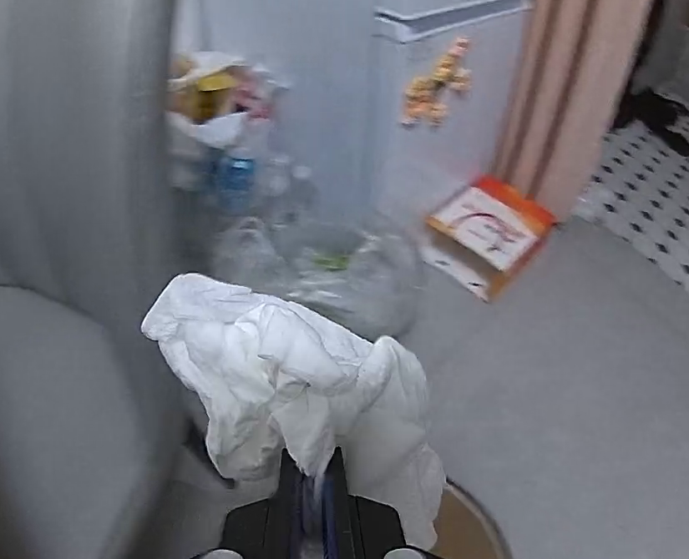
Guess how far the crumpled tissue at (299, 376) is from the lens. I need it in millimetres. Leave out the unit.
109
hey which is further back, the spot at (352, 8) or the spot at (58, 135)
spot at (352, 8)
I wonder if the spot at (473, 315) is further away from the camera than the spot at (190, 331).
Yes
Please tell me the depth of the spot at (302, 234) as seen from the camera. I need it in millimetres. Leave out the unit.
957
